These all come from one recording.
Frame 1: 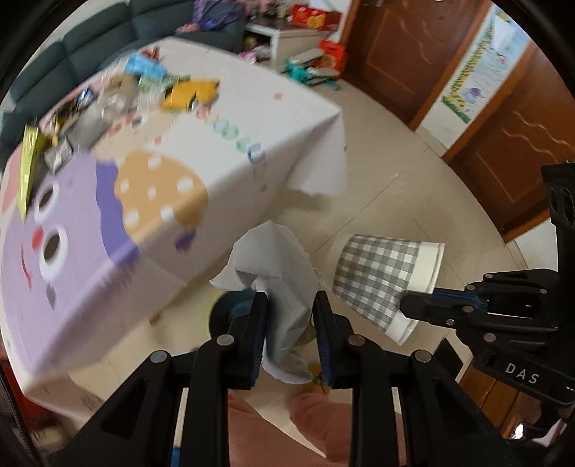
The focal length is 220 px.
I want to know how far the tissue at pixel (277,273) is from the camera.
0.108 m
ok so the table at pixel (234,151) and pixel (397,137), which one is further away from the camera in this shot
Pixel (397,137)
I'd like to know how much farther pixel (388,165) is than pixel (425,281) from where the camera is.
1.040 m
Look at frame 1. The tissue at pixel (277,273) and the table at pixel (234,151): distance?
0.172 m
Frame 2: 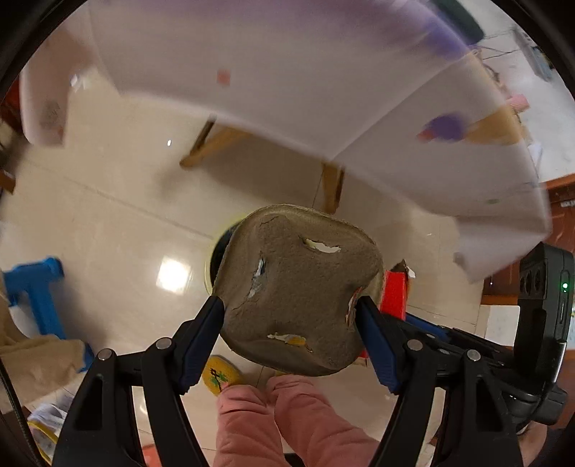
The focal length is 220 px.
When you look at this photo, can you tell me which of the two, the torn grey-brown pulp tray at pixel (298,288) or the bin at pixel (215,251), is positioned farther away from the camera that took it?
The bin
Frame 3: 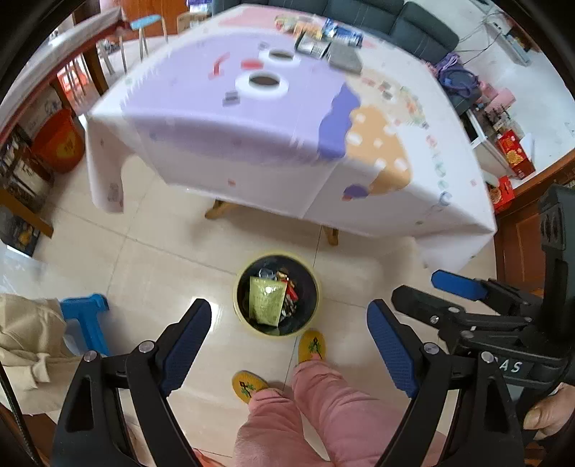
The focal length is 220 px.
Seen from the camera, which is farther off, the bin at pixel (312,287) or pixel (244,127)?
The bin at pixel (312,287)
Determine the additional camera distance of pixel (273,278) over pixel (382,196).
0.483 m
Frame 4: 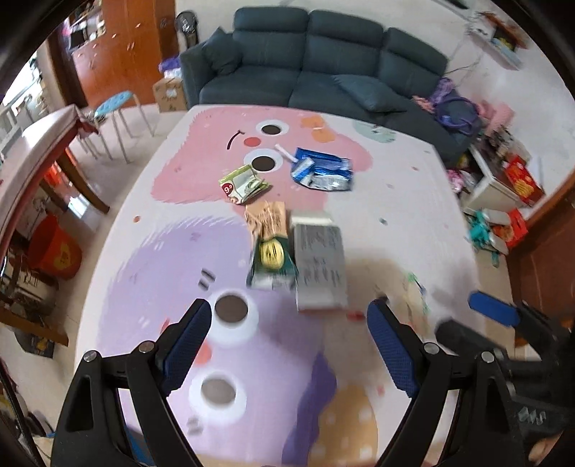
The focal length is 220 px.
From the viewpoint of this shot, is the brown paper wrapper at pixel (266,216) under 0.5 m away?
Yes
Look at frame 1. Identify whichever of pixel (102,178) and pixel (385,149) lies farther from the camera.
Pixel (385,149)
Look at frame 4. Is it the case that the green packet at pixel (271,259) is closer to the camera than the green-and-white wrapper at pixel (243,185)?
Yes
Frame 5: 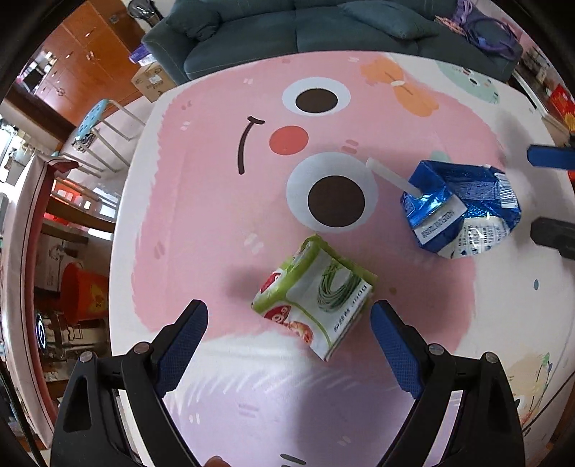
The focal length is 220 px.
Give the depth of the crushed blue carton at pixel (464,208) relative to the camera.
0.100 m
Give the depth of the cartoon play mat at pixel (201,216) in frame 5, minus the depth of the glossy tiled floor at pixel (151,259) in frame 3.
-0.581 m
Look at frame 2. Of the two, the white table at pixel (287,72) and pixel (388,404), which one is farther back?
Pixel (388,404)
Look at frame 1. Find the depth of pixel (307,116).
0.261 m
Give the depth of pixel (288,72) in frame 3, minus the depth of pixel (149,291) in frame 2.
-0.305 m
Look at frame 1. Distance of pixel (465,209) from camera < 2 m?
Yes
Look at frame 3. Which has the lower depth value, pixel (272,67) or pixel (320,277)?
Pixel (272,67)
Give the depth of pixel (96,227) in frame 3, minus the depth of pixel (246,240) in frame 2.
0.625 m
